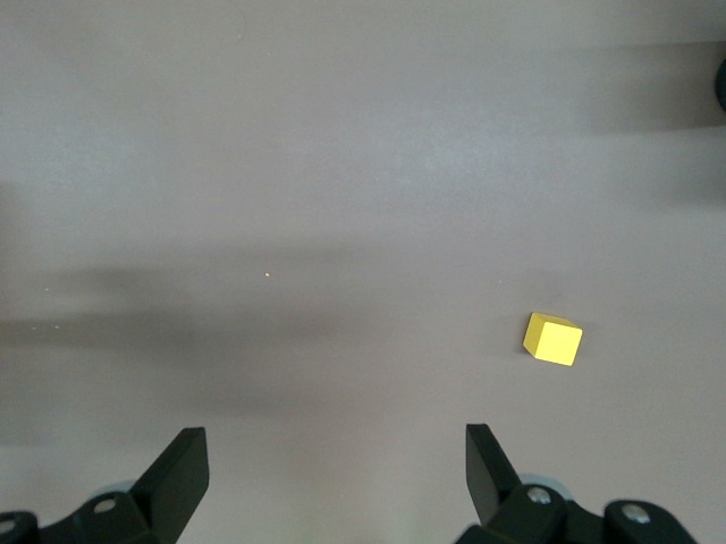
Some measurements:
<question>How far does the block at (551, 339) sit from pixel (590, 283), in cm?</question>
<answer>Roughly 10.0 centimeters in a straight line.</answer>
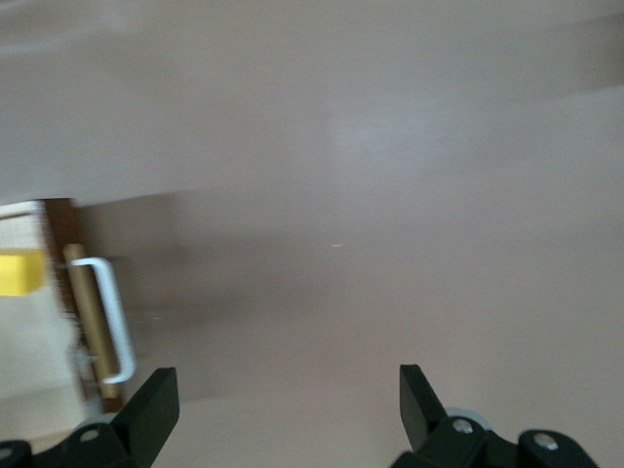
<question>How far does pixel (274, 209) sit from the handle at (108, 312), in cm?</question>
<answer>Roughly 27.1 centimeters in a straight line.</answer>
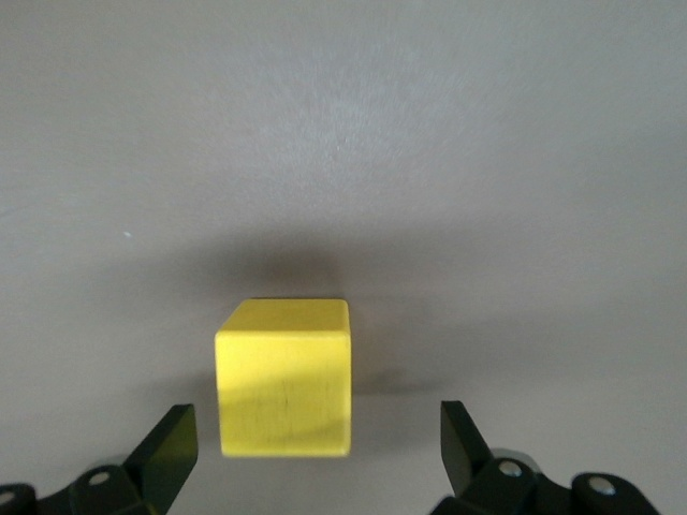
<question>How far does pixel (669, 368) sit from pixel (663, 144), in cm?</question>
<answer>Roughly 10.9 centimeters in a straight line.</answer>
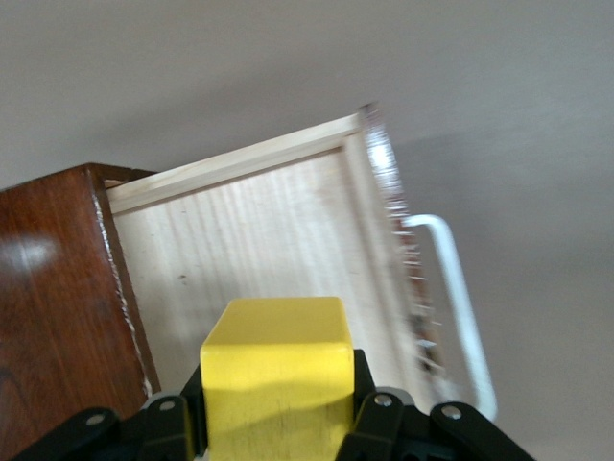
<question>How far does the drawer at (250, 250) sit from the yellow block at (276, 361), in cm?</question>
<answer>Roughly 18.8 centimeters in a straight line.</answer>
